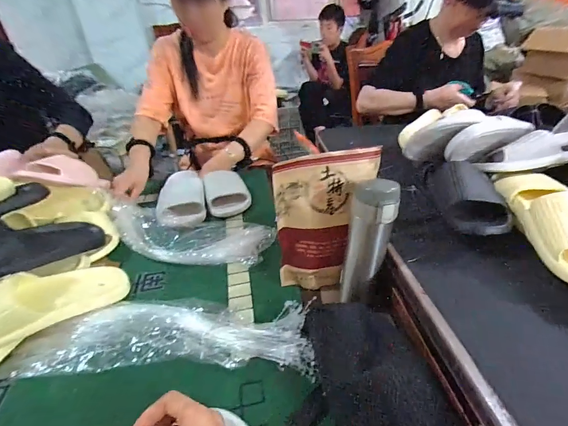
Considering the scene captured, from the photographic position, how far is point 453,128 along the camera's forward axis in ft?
1.780

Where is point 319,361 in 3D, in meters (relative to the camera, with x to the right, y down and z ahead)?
(0.050, 0.203, 0.444)

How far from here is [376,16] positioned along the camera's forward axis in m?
2.400

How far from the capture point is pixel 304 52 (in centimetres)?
219.9

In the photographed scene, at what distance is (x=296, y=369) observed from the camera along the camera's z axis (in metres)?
0.446

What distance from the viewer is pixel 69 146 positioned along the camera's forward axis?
0.952 m

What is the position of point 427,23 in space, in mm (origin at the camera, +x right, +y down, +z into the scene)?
(468, -618, 1017)

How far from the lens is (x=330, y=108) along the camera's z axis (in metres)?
2.336

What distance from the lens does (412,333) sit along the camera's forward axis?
0.430 metres

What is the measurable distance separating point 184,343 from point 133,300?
0.545ft

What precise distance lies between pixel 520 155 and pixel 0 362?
2.854 ft

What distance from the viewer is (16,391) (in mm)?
474

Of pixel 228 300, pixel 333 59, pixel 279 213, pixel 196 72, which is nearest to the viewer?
pixel 279 213

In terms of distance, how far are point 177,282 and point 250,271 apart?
0.132 metres

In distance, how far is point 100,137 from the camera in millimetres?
2374

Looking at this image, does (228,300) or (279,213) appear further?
(228,300)

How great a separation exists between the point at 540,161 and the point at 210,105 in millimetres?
937

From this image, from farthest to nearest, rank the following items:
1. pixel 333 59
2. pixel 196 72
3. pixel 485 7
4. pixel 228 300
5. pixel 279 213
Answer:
pixel 333 59 → pixel 196 72 → pixel 485 7 → pixel 228 300 → pixel 279 213

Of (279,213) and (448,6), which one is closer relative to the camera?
(279,213)

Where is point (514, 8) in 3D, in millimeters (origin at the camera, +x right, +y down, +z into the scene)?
(597, -529, 780)

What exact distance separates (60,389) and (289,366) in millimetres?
317

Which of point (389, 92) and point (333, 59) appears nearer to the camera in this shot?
point (389, 92)

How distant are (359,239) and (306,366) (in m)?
0.191
